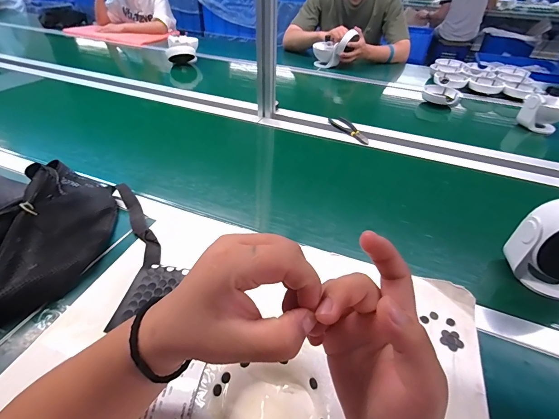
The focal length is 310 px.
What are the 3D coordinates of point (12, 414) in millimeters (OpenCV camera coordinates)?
(-195, 150, 225)

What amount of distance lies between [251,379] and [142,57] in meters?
2.282

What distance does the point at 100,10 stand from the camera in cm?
175.3

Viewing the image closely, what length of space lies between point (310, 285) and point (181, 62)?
1.352 meters

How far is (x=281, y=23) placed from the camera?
231.9 centimetres

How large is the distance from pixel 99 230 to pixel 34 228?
8.1 centimetres

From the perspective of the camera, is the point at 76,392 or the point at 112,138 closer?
the point at 76,392

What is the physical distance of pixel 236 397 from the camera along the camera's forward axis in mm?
322

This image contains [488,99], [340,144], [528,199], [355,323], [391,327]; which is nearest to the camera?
[391,327]

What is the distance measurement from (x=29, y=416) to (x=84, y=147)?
1.202 meters

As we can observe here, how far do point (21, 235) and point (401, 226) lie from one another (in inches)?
23.01

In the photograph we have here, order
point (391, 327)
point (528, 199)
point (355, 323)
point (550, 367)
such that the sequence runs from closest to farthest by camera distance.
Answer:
point (391, 327) < point (355, 323) < point (550, 367) < point (528, 199)

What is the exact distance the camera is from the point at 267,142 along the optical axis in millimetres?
898

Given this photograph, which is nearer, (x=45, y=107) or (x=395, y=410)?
(x=395, y=410)

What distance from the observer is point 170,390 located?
0.967ft

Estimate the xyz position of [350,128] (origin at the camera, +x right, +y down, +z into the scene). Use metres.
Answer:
(0.194, -0.223, 0.844)

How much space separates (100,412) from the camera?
198 millimetres

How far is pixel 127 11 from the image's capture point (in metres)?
1.768

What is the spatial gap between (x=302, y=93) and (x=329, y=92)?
164 mm

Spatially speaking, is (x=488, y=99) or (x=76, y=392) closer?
(x=76, y=392)

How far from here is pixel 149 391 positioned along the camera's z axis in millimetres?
215

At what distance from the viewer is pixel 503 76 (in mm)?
1216

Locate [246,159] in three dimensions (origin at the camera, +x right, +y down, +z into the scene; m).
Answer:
(-0.103, -0.154, 0.955)
